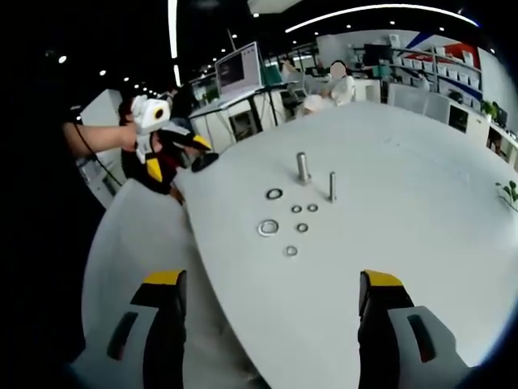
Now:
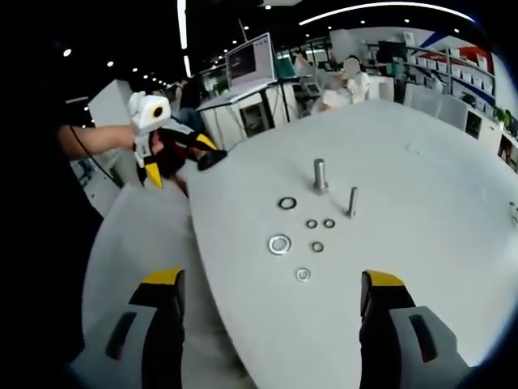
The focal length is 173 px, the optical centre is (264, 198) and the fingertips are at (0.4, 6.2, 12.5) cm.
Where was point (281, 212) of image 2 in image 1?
[269, 201]
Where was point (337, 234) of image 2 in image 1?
[320, 216]
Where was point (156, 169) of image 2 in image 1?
[157, 164]
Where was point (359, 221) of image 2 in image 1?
[340, 206]
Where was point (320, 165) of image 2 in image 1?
[302, 158]
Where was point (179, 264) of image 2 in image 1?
[179, 263]
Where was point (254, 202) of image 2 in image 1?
[245, 194]
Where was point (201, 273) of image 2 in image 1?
[200, 269]
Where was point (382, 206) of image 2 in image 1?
[362, 191]
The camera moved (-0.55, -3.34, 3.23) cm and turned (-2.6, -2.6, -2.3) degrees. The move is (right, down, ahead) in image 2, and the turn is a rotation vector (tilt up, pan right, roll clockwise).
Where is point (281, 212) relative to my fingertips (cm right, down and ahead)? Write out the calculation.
Same point in image 1: (269, 201)
Lens distortion: small
With the camera's turn undone = (269, 201) rotated by (2.6, 2.6, 2.3) degrees = (277, 194)
Shift in y = 194 - 212 = -18 px
Pixels from centre = 194 - 198 = -4 px
Depth = (focal length * move down - pixels from centre * move ahead) / shift = (173 * (-3.34) - (-4) * 3.23) / (-18) = (-577.82 - (-12.92)) / (-18) = -564.9 / (-18) = 31.4 cm
Right of the camera = (x - centre x) * depth / focal length = (281 - 264) * 31.4 / 173 = 3.1 cm
Down from the camera = (y - centre y) * depth / focal length = (212 - 198) * 31.4 / 173 = 2.5 cm
From the fingertips = (right, down, depth) - fingertips = (3.1, 2.5, 31.4) - (0.4, 6.2, 12.5) = (2.7, -3.7, 18.9) cm
Is that point where the fingertips would close? no
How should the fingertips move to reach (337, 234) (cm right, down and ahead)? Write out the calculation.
Same point in image 1: (320, 216)
Lens distortion: too large to triangulate
Depth ~ 24.3 cm
Right of the camera ~ 11.2 cm
Down from the camera ~ 5.5 cm
From the fingertips = (right, down, depth) - fingertips = (11.2, 5.5, 24.3) - (0.4, 6.2, 12.5) = (10.8, -0.7, 11.8) cm
Is that point where the fingertips would close? no
